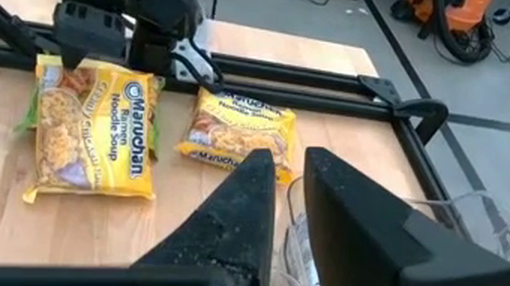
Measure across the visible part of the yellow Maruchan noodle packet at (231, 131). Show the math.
True size ~ 12.1 cm
Edge pixels: (194, 122), (293, 148)
Apparent size = sqrt((293 - 194)**2 + (148 - 122)**2) = 102 px
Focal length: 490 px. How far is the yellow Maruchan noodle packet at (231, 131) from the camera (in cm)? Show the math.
Distance = focal length * true size / apparent size = 490 * 12.1 / 102 = 58.1 cm
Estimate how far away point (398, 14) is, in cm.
303.3
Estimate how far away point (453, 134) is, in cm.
228.5
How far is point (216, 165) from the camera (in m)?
0.553
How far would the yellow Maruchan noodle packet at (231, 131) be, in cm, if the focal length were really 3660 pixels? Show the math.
Distance = focal length * true size / apparent size = 3660 * 12.1 / 102 = 434.2 cm
